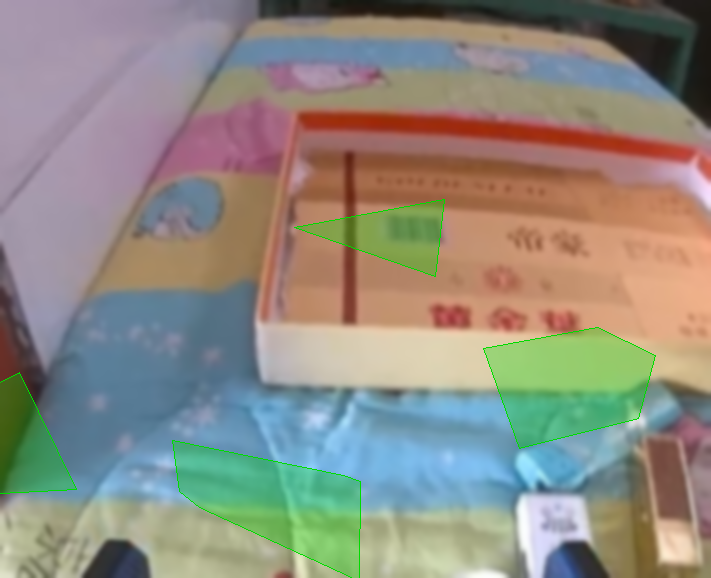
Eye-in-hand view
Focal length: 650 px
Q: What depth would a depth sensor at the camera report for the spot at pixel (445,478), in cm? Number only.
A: 23.7
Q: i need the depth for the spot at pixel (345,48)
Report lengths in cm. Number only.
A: 70.3
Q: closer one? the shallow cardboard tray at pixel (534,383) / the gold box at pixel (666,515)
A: gold box
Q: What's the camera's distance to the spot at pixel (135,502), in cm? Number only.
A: 22.1
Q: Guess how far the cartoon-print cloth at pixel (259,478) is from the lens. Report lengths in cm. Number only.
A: 23.4
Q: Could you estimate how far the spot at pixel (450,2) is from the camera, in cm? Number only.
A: 108.1
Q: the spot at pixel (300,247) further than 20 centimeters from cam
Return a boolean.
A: True
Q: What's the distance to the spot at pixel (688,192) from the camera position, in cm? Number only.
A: 44.7
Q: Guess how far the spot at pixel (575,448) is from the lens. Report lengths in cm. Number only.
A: 23.9
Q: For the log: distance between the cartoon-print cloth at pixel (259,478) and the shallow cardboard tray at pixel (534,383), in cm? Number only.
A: 12.3
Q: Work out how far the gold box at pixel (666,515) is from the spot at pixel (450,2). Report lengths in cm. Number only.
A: 105.9
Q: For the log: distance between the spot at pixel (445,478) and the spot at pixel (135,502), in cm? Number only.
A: 11.6
